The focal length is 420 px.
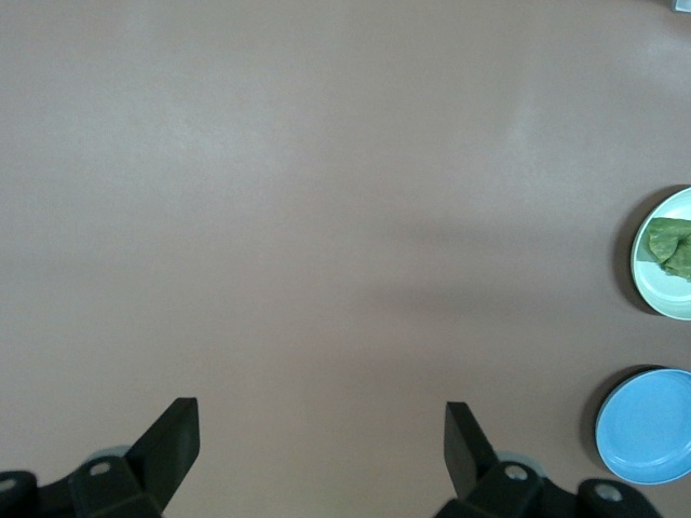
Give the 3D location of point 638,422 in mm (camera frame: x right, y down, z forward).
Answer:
(462, 254, 662)

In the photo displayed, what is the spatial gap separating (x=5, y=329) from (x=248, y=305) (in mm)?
344

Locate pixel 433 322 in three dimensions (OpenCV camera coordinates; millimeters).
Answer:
(125, 86, 619)

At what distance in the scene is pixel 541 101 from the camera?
0.570 m

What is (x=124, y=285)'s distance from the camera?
1.920 feet

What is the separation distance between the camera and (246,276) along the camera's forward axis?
59.2 centimetres

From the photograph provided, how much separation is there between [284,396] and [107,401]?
262 mm

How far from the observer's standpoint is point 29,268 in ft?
1.883

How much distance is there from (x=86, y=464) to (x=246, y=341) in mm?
517

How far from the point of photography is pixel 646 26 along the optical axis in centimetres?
56.0

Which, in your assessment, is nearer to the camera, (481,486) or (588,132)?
(481,486)

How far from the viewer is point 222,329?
0.604 meters

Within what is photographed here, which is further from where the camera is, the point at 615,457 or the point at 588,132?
the point at 615,457

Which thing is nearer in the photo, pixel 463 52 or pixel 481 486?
pixel 481 486

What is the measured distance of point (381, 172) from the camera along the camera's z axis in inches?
22.68

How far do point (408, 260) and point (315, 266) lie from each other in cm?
13.3

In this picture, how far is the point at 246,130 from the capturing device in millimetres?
557

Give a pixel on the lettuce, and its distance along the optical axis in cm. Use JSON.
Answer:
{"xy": [672, 246], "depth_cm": 58.8}
